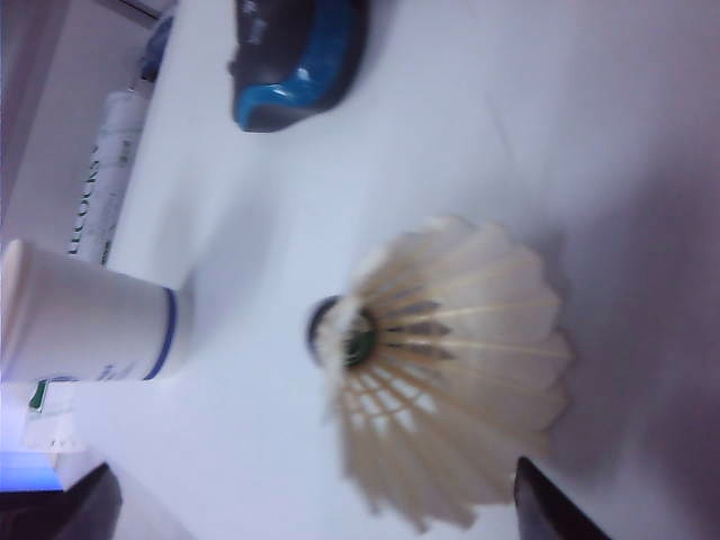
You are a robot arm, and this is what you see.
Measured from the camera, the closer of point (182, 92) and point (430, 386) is point (430, 386).
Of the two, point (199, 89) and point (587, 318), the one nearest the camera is point (587, 318).
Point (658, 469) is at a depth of 0.106 m.
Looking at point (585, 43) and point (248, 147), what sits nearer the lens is point (585, 43).
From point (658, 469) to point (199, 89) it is 0.390 m.
